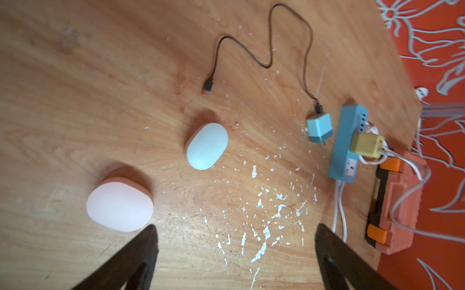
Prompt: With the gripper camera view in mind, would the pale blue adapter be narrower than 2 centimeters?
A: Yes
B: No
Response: B

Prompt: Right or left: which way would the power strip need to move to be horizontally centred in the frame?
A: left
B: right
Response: A

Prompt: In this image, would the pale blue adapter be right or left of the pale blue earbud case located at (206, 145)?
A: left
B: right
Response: B

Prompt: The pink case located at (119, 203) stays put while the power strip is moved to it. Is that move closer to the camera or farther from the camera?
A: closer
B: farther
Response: A

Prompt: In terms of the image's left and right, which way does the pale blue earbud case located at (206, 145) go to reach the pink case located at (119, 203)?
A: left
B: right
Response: A

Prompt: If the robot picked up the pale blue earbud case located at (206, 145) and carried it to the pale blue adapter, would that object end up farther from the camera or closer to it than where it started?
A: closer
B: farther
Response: B

